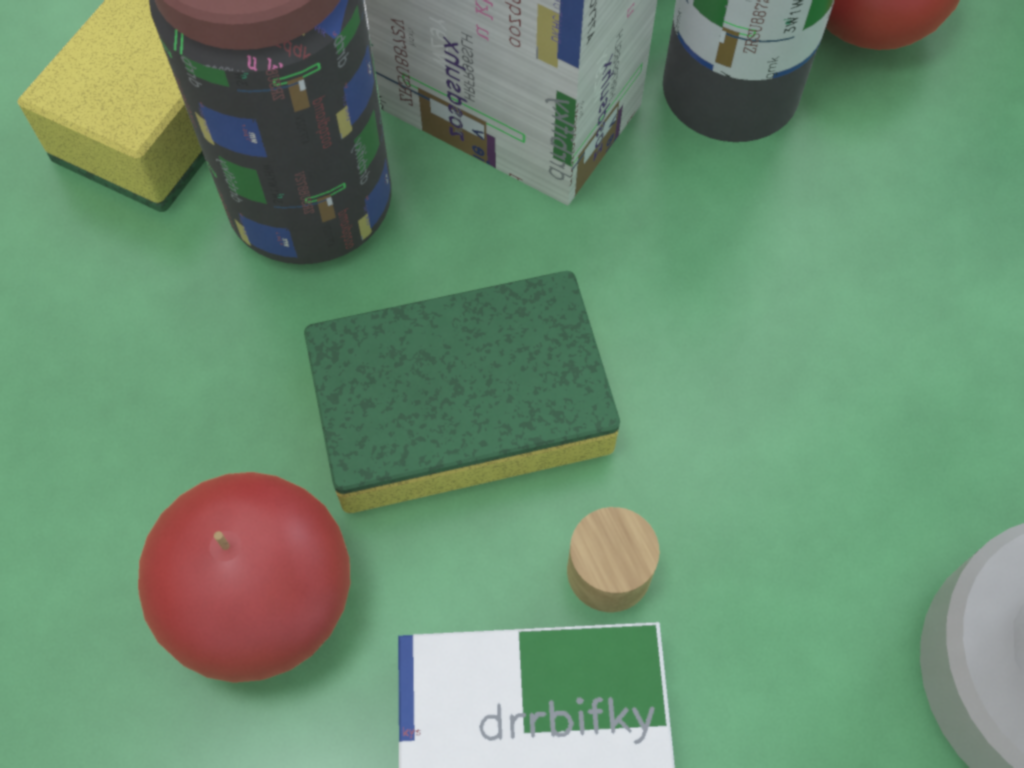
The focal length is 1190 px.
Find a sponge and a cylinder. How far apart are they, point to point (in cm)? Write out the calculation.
Sponge: at (460, 391), depth ≈ 42.5 cm
Cylinder: at (612, 559), depth ≈ 40.0 cm
Offset across the image ≈ 7.7 cm
Depth offset = 42.5 − 40.0 = 2.5 cm
Straight-line distance = √(offset across the image² + depth offset²) = √(7.7² + 2.5²) = 8.1 cm
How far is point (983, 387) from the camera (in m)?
0.456
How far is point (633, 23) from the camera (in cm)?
44.5
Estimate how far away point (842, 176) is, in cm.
49.8
